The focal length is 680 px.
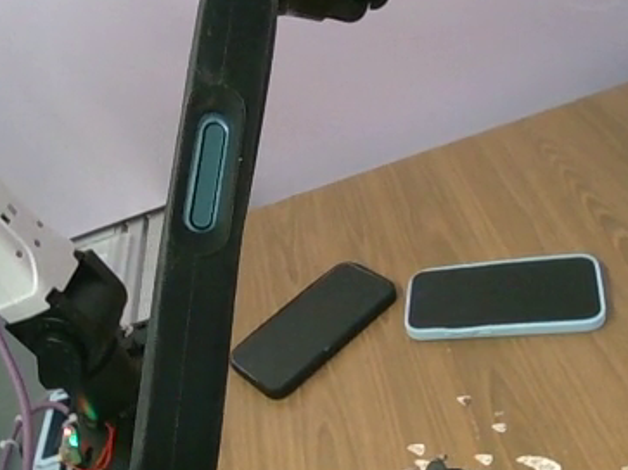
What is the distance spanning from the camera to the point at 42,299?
478 mm

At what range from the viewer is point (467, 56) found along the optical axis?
78.2 centimetres

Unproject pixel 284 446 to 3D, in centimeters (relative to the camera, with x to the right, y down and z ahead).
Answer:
(-2.3, 16.2, 50.8)

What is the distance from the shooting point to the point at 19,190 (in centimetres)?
81.4

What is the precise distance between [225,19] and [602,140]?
2.173ft

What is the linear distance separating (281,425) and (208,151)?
1.497ft

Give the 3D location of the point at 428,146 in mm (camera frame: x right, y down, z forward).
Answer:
(137, -107, 837)

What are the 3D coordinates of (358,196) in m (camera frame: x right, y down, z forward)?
(0.048, -0.041, 0.745)

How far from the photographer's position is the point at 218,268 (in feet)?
0.320

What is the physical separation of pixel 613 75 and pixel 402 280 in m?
0.403

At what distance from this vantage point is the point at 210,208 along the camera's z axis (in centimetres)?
9.8

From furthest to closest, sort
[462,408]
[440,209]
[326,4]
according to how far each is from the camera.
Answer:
1. [440,209]
2. [462,408]
3. [326,4]

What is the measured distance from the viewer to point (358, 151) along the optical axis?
83.0 cm

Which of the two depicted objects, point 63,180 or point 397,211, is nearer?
point 397,211

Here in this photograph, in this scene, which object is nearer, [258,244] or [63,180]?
[258,244]

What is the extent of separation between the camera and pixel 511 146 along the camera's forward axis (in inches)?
28.84

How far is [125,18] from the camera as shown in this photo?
0.715 m

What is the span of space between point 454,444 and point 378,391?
78mm

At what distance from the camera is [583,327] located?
0.510 metres

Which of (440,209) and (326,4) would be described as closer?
(326,4)

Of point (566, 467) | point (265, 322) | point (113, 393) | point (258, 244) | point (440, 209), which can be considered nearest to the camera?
point (566, 467)

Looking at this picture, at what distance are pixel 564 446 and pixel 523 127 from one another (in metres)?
0.408

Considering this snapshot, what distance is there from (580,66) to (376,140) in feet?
0.806
